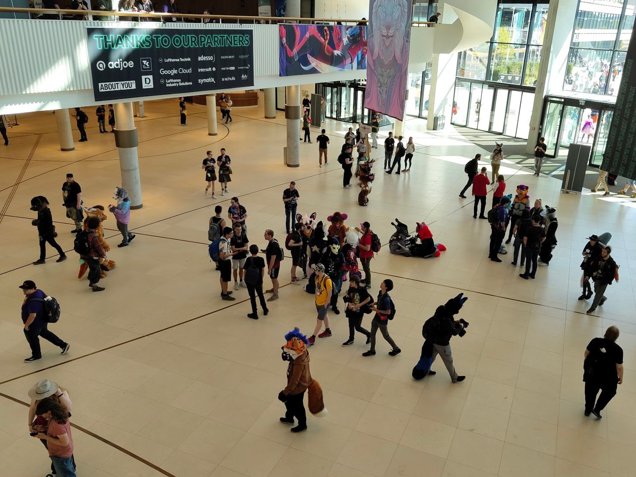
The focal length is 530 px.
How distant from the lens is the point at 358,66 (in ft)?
64.4

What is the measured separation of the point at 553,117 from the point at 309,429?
20759 mm

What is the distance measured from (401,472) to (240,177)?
545 inches

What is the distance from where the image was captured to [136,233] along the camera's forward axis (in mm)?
13627

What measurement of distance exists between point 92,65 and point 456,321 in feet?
31.9

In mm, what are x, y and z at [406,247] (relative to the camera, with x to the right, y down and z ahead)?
(2110, 226, 12460)

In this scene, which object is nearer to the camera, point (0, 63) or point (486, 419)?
point (486, 419)

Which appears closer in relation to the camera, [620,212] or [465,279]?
[465,279]

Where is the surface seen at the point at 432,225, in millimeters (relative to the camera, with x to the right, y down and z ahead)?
(3198, -350, 14457)

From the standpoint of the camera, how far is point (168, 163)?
20090mm

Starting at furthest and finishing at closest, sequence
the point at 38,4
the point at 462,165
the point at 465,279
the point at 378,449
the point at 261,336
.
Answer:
the point at 462,165 > the point at 38,4 > the point at 465,279 > the point at 261,336 > the point at 378,449

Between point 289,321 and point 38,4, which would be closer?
point 289,321

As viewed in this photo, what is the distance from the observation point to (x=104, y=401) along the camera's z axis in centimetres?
756

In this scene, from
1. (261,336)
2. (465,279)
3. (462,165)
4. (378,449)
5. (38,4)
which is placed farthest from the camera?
(462,165)

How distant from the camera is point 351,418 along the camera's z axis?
7.14m

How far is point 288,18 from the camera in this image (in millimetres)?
16195

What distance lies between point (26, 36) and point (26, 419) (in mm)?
7511

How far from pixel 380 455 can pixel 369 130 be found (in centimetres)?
1476

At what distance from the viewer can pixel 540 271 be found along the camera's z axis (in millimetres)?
11730

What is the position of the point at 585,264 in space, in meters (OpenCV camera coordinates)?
(5.22, 0.51, 9.99)

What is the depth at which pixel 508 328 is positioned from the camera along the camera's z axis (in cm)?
940

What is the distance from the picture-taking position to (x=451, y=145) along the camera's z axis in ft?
81.9

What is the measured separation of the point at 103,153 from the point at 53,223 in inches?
321
